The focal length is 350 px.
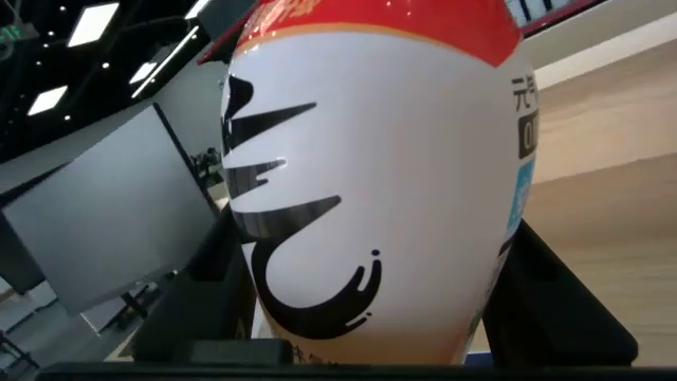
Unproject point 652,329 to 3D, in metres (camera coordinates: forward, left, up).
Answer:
(0.228, -0.208, -0.094)

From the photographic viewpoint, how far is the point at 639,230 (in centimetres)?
28.7

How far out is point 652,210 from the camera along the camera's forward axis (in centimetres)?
29.5

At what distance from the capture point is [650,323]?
23.1 cm

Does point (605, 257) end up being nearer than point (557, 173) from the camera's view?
Yes

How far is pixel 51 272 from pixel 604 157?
1080mm

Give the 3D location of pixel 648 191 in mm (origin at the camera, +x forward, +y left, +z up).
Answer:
(312, -283, -2)

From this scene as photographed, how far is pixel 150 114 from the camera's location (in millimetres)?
570

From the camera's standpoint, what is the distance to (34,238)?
2.507ft

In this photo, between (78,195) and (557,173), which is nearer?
(557,173)

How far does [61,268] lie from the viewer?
78.8 cm

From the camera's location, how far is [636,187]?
32.2 centimetres

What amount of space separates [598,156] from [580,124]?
0.043 m

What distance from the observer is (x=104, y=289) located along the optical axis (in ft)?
2.582

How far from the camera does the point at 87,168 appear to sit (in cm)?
64.9

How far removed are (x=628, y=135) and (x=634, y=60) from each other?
0.256 ft

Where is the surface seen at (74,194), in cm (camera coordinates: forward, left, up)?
(68.1, 52.6, -1.1)

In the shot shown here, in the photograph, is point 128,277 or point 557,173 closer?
point 557,173

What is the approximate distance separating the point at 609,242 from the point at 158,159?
0.643 m

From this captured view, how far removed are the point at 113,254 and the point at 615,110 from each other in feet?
2.921

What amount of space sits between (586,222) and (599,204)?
1.02 inches

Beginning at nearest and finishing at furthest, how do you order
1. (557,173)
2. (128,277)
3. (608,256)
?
(608,256), (557,173), (128,277)

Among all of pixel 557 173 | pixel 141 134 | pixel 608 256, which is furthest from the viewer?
pixel 141 134
